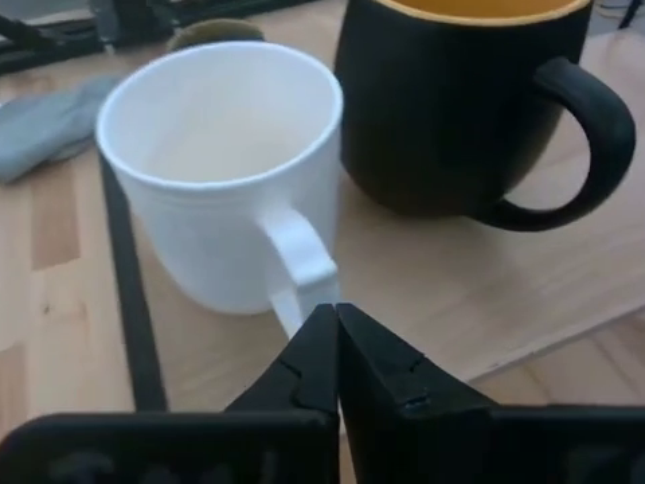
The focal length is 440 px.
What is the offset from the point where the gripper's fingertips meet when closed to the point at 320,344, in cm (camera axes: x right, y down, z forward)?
(-0.3, 0.0, -2.9)

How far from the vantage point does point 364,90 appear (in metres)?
0.184

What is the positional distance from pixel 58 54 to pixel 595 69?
2.309ft

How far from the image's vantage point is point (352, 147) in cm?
20.7

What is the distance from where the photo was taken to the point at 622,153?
0.153 metres

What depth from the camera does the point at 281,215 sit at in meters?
0.134

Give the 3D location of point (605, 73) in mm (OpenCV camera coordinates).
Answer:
(203, -122, 329)

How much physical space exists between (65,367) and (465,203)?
330mm

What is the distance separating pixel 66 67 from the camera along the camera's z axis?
0.636m

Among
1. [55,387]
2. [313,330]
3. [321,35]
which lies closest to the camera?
[313,330]

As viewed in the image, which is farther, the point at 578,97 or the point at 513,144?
the point at 513,144

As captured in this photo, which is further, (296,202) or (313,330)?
(296,202)

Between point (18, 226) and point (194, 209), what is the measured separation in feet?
1.363

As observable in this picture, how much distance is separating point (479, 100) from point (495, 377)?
0.376 feet

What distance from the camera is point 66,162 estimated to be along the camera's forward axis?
1.639 ft

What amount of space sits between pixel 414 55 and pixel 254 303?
11.3 cm

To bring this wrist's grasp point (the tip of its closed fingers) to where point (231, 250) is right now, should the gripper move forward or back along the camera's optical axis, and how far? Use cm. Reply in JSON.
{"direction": "forward", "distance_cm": 3.9}

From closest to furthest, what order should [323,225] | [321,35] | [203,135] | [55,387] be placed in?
[323,225] < [203,135] < [55,387] < [321,35]

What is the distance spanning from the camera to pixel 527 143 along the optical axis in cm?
18.3

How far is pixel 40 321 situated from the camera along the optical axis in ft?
1.201

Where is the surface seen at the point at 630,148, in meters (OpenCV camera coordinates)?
(0.103, -0.031, 0.153)

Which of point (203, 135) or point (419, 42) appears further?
point (203, 135)

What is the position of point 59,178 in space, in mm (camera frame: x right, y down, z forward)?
(-304, -74, 481)

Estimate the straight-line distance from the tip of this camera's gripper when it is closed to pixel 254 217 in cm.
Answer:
4.4

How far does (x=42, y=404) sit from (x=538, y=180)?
38.3 cm

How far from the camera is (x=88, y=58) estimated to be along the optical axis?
652 mm

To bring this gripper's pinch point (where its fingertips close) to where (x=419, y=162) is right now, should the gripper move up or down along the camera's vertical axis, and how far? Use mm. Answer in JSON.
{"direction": "up", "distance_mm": 53}
